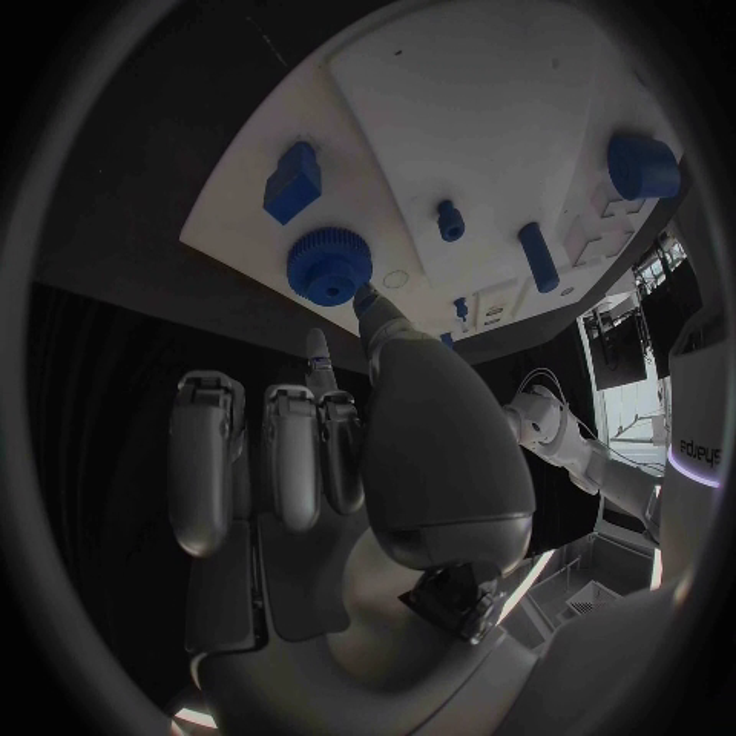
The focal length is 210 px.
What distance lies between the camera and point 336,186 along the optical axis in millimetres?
89

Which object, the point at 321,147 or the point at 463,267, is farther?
the point at 463,267

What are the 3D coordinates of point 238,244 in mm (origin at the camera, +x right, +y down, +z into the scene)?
(-79, -63, 107)

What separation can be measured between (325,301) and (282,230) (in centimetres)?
5.1

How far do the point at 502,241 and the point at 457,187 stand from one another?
0.061 meters

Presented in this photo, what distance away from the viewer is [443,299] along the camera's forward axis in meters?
0.217

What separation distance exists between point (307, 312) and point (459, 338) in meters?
0.280

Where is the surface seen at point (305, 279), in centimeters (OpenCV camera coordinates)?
(-3.8, -4.7, 12.8)

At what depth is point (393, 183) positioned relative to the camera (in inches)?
3.09

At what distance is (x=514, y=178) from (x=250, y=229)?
0.147 m

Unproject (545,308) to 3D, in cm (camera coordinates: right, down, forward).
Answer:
(31.2, -8.1, 26.7)

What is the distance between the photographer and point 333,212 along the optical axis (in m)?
0.104

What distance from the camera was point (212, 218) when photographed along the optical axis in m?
0.084

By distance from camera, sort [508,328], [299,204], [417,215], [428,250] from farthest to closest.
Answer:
1. [508,328]
2. [428,250]
3. [417,215]
4. [299,204]

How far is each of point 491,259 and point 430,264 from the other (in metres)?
0.051

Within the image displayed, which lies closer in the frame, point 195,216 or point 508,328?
point 195,216

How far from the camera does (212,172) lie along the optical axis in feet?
0.218

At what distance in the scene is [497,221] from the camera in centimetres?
9.9

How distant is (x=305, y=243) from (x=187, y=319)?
16.0 cm

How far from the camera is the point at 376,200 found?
10.0 cm

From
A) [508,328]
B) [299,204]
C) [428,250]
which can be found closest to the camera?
[299,204]

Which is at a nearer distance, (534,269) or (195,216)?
(195,216)

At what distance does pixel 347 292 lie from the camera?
0.455 feet
